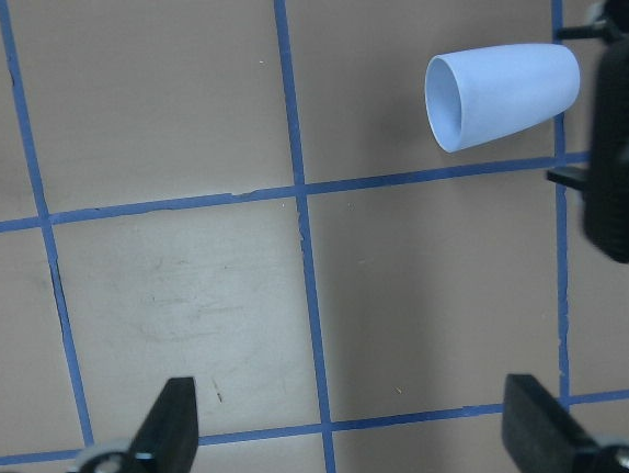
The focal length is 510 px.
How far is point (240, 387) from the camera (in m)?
0.49
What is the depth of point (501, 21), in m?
0.46
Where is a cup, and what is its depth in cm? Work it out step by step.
Location: (487, 93)
Edges: (494, 46), (511, 133)
Apparent span = √((511 − 494)² + (133 − 46)²) = 89 px
Actual span ≈ 7.0 cm
Distance from the camera = focal length × actual span / apparent span = 510 × 7.0 / 89 = 40.1 cm
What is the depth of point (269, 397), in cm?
49.3
